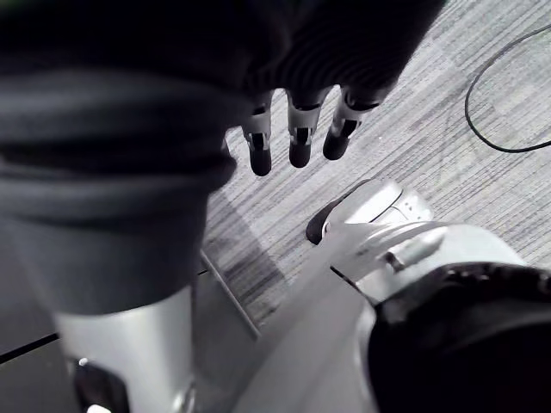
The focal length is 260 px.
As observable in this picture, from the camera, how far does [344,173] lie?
57.7 centimetres

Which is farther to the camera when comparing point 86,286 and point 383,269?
point 383,269

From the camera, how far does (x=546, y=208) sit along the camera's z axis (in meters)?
0.489

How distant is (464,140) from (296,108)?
0.542 meters

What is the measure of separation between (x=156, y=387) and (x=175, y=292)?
34 millimetres

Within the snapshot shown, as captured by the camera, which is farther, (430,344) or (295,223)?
(295,223)

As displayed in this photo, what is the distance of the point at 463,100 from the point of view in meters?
0.518

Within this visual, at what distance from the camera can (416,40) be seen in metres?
0.079

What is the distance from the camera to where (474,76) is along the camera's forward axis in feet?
1.677

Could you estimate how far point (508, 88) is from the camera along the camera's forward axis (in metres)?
0.498

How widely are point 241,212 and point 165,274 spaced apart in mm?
576

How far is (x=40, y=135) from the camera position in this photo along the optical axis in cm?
4.3

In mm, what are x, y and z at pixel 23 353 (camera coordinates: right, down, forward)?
(-148, 83, 155)

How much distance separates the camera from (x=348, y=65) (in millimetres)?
82

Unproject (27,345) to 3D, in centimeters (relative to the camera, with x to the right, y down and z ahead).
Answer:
(-14.9, 8.0, 15.9)

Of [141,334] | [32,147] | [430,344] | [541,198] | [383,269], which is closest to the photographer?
[32,147]

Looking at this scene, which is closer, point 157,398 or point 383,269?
point 157,398

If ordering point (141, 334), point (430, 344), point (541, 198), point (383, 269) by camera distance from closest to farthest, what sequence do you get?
point (141, 334) < point (430, 344) < point (383, 269) < point (541, 198)

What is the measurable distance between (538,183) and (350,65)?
64.3cm

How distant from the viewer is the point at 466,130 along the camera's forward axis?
0.520 meters

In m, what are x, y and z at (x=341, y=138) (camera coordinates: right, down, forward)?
(0.048, -0.052, 0.172)

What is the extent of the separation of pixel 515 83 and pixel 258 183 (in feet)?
1.805

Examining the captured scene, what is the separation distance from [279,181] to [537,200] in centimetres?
51.0
